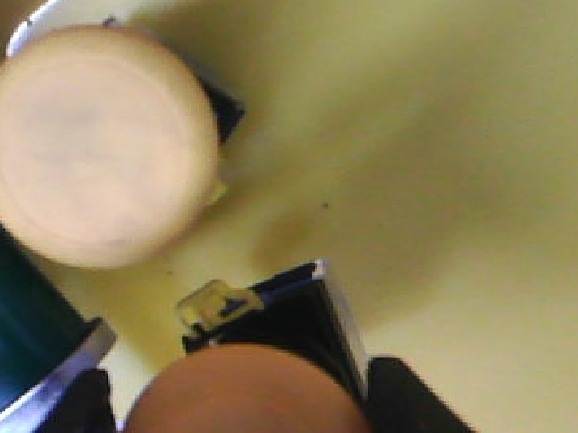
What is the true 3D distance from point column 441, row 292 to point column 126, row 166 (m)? approx. 0.112m
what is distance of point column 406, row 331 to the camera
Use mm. approx. 210mm
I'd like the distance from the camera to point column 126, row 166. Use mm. approx. 121mm
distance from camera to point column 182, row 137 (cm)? approx. 12.1cm
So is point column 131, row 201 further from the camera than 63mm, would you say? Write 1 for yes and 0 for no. 1
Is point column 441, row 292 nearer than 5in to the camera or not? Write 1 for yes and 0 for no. 0
